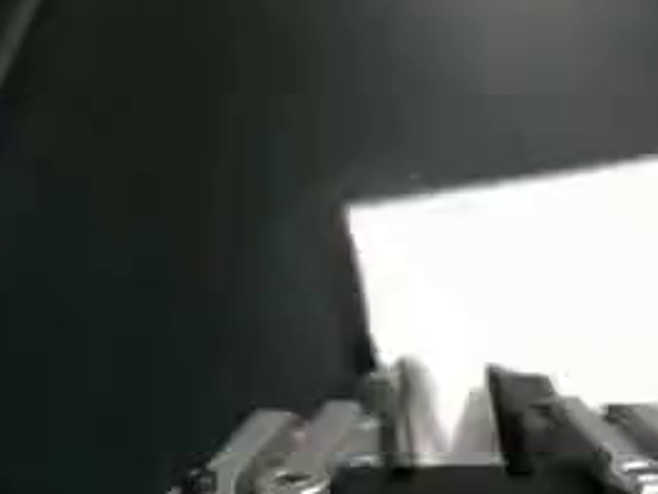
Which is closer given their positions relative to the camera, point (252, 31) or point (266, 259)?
point (266, 259)

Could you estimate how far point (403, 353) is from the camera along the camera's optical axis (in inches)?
9.87

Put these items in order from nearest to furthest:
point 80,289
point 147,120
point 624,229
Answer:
point 624,229 → point 80,289 → point 147,120

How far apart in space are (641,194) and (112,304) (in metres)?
0.201

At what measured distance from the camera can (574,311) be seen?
0.832ft

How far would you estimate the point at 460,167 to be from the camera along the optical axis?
344mm

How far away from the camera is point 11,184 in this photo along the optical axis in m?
0.370

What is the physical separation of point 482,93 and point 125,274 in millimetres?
178

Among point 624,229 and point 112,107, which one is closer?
point 624,229

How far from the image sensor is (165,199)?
0.352 meters

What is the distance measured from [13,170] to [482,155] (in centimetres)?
20.8

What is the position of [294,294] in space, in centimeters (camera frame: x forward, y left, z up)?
(31.0, 1.2, -1.7)

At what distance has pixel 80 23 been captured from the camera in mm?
453

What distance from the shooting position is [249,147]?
369 millimetres

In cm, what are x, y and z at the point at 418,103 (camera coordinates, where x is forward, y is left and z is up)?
(37.5, -4.2, 6.7)

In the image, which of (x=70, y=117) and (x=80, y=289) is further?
(x=70, y=117)

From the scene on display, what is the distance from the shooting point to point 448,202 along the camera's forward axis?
0.306 meters

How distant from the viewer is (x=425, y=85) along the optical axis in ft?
1.257

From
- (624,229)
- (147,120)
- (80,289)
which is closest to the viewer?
(624,229)

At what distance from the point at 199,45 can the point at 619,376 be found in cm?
28.3

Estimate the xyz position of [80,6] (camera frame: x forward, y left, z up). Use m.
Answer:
(0.465, 0.138, 0.136)

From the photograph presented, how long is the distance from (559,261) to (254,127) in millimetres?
164
